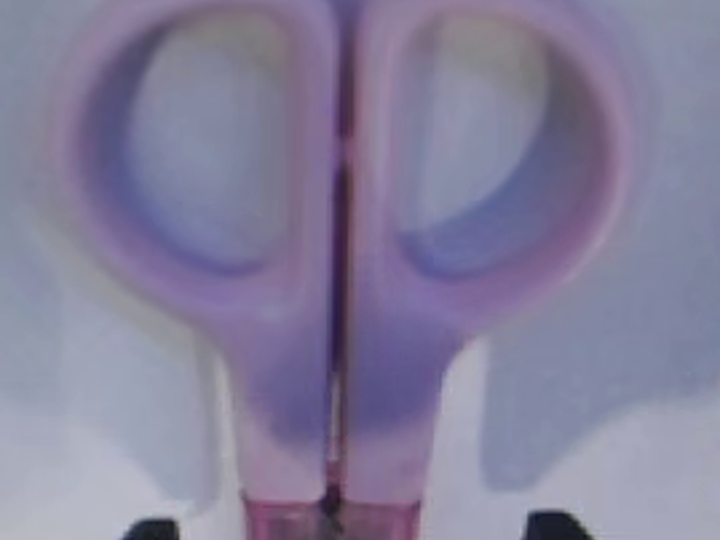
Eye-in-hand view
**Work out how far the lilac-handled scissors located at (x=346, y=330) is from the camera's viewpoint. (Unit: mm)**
Maybe 129 millimetres.

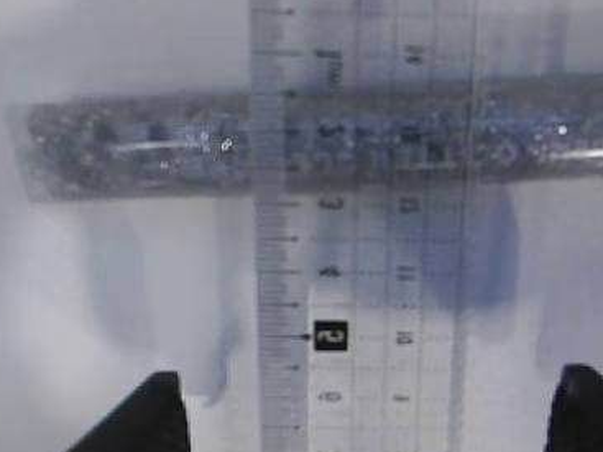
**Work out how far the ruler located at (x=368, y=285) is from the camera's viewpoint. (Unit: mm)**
Maybe 115 millimetres.

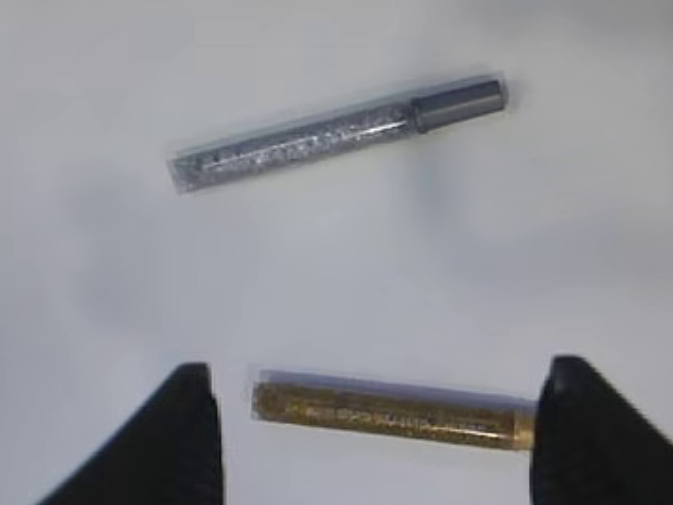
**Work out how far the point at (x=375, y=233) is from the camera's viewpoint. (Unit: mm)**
Maybe 352 millimetres.

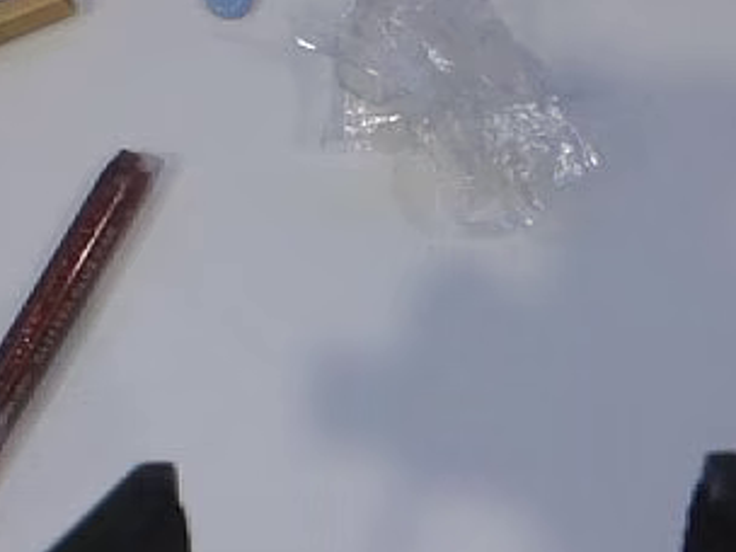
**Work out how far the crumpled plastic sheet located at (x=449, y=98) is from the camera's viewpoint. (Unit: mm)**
Maybe 361 millimetres.

